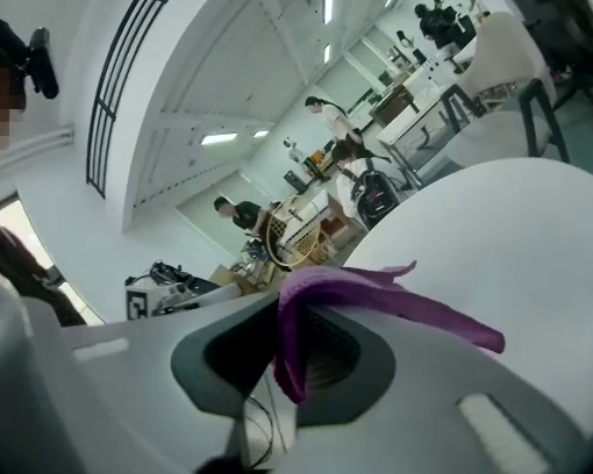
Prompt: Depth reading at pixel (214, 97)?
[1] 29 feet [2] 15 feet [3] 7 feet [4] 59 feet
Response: 3

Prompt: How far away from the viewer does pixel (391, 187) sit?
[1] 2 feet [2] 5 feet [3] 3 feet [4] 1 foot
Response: 3

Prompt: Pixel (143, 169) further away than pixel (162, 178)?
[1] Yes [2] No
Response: 2

